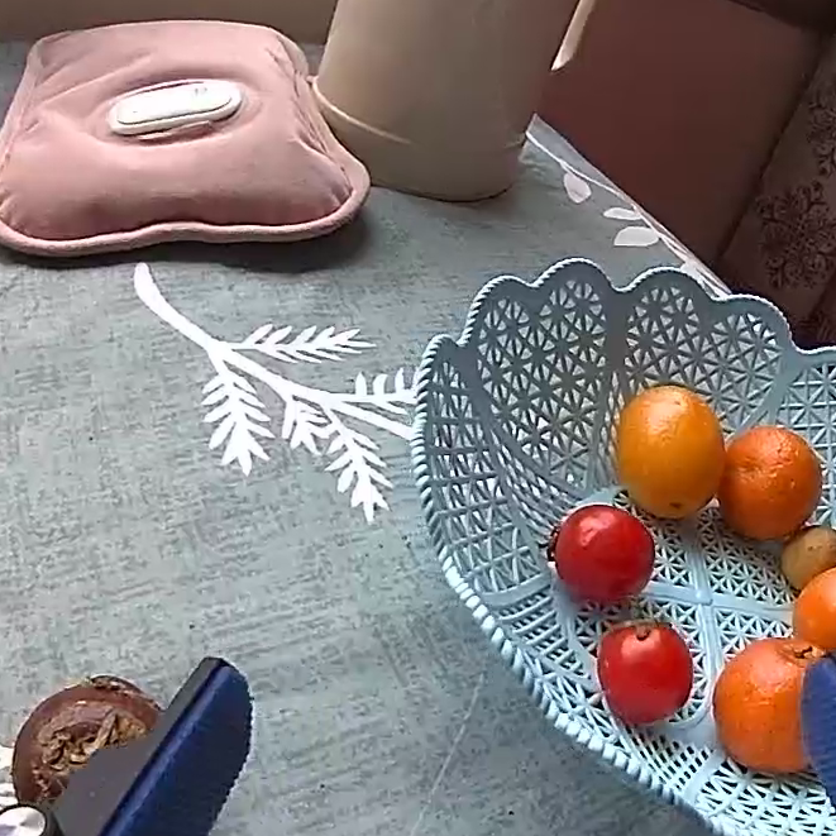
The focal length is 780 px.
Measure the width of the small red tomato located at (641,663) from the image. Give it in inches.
1.0 in

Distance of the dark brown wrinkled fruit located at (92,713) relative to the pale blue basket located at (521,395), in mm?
162 mm

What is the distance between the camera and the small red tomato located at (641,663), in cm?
Around 19.5 cm.

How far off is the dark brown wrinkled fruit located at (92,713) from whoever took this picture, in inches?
It's roughly 5.4 in from the lens.

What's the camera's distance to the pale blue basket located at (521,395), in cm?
Around 25.3 cm.

